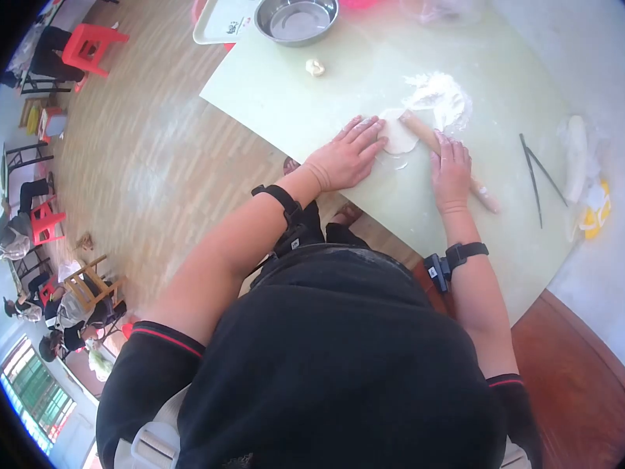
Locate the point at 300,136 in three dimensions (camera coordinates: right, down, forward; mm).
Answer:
(-23, -170, 396)

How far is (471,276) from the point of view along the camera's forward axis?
0.952 ft

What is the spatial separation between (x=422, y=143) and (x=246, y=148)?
2.914ft

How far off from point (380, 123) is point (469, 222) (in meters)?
0.225

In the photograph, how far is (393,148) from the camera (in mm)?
389

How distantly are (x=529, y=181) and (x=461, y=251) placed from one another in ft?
1.028

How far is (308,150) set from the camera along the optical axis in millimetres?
401

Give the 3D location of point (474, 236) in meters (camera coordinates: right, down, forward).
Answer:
(0.261, 0.005, 0.327)

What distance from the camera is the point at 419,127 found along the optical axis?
0.353 metres

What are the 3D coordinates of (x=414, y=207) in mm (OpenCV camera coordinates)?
(190, -50, 420)

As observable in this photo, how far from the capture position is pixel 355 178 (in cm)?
38.5

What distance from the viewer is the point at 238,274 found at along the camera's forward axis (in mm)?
276

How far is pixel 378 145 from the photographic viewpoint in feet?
1.202

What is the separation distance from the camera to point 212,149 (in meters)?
1.063

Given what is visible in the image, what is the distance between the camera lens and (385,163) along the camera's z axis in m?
0.401
